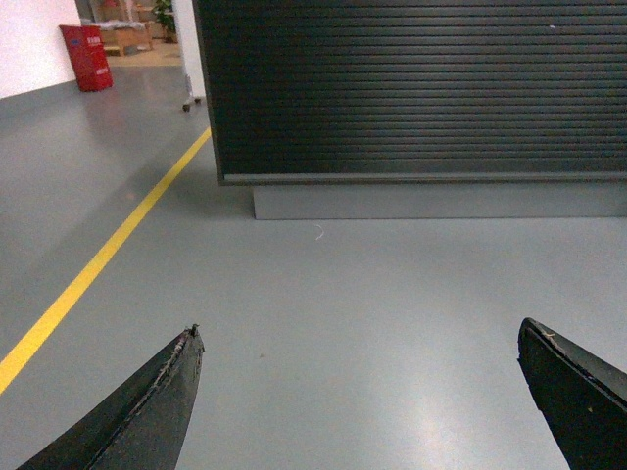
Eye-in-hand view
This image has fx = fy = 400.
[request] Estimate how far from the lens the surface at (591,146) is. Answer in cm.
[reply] 115.5 centimetres, roughly.
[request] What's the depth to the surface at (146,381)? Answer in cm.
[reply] The surface at (146,381) sits about 7.9 centimetres away.
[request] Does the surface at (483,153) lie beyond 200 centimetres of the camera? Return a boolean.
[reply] False
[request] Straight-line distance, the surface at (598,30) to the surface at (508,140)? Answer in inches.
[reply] That's roughly 12.8 inches.
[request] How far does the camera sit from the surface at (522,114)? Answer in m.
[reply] 1.105 metres, roughly.
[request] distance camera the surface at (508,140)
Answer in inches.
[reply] Close to 44.9 inches.
